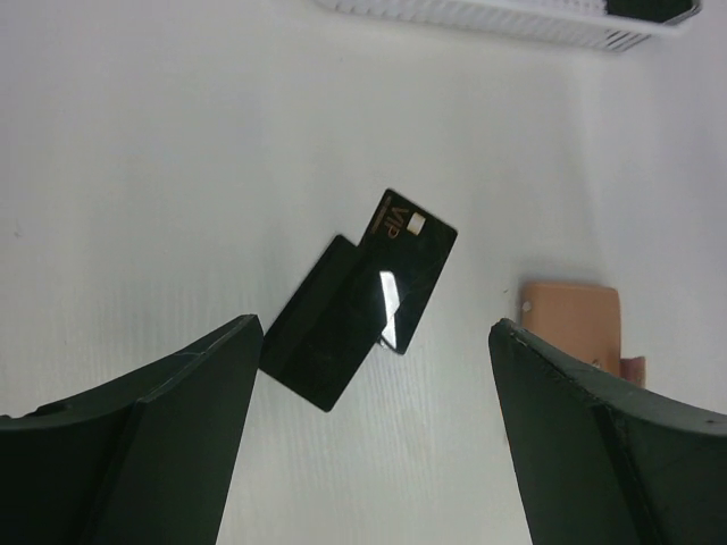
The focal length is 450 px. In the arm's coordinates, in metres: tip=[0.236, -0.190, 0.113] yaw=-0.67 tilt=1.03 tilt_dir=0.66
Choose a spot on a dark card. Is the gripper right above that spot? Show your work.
Dark card: pixel (410, 243)
Where the gripper would land: (308, 328)
Offset right in the image ≈ 0.060 m
Offset up in the image ≈ 0.050 m
Image right, in the arm's axes = (cos(yaw), sin(yaw)) = (cos(-0.67), sin(-0.67)) = (0.784, -0.621)
Image up, in the arm's axes = (-sin(yaw), cos(yaw)) = (0.621, 0.784)
Move = offset right × image right + offset up × image up = 0.060 × (0.784, -0.621) + 0.050 × (0.621, 0.784) = (0.078, 0.002) m
New position = tip + move = (0.236, -0.190) + (0.078, 0.002) = (0.314, -0.188) m
Distance to move = √(0.078² + 0.002²) = 0.078 m
Lined up (within 0.02 m)? 0.078 ≥ 0.02, so no
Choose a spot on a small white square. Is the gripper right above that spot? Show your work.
Small white square: pixel (417, 220)
Where the gripper would land: (308, 328)
Offset right in the image ≈ 0.064 m
Offset up in the image ≈ 0.064 m
Image right, in the arm's axes = (cos(yaw), sin(yaw)) = (cos(-0.67), sin(-0.67)) = (0.784, -0.621)
Image up, in the arm's axes = (-sin(yaw), cos(yaw)) = (0.621, 0.784)
Move = offset right × image right + offset up × image up = 0.064 × (0.784, -0.621) + 0.064 × (0.621, 0.784) = (0.090, 0.010) m
New position = tip + move = (0.236, -0.190) + (0.090, 0.010) = (0.326, -0.180) m
Distance to move = √(0.090² + 0.010²) = 0.091 m
Lined up (within 0.02 m)? 0.091 ≥ 0.02, so no
